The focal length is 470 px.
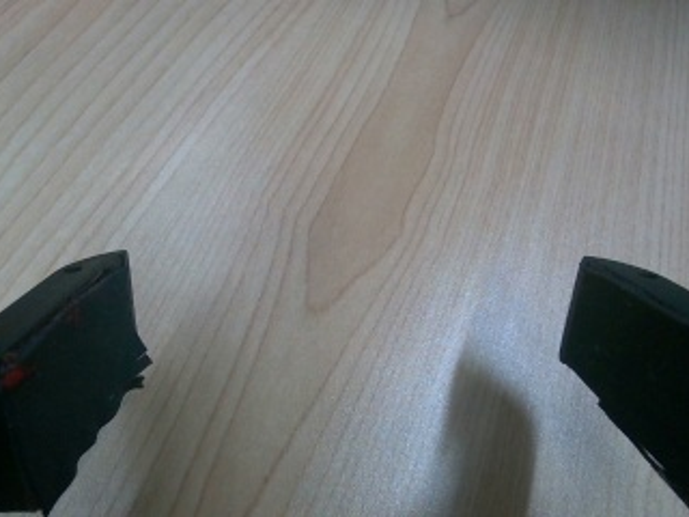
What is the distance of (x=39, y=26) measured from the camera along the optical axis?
147 mm

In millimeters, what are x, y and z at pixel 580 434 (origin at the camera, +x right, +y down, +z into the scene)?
(51, 39, 107)

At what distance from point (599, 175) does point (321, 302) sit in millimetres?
94

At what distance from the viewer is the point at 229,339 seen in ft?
0.347

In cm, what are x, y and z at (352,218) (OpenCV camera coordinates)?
(0.2, -1.1, 12.6)

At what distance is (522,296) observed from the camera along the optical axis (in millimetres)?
121

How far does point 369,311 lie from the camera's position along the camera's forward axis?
11.4 centimetres

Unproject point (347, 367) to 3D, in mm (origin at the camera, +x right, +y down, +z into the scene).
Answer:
(1, 25, 106)

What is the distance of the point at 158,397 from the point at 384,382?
1.95 inches

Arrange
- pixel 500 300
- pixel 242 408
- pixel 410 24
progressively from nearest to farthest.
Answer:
pixel 242 408
pixel 500 300
pixel 410 24

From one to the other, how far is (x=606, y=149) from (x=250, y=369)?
12.6 cm

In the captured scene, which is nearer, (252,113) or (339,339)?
(339,339)

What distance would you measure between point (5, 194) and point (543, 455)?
14.5 cm

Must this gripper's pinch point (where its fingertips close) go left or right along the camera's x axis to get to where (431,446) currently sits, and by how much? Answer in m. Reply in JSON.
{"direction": "right", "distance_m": 0.018}

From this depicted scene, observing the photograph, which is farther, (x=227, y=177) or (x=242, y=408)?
(x=227, y=177)

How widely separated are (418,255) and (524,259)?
0.028 meters

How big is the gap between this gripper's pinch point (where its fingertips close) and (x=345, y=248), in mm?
13

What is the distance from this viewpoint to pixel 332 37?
0.529 feet

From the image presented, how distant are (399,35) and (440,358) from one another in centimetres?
11.6

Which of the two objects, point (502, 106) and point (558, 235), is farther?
point (502, 106)

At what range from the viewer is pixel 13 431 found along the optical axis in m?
0.055

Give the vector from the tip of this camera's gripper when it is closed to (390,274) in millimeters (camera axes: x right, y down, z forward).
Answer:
(11, -4, 5)

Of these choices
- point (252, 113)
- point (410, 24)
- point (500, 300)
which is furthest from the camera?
point (410, 24)

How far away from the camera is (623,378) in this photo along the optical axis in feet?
0.264

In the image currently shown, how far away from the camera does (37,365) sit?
0.059 metres

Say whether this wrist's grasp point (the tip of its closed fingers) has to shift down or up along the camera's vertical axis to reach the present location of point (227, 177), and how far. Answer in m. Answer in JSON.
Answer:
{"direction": "up", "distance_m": 0.030}

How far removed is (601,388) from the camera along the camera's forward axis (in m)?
0.086
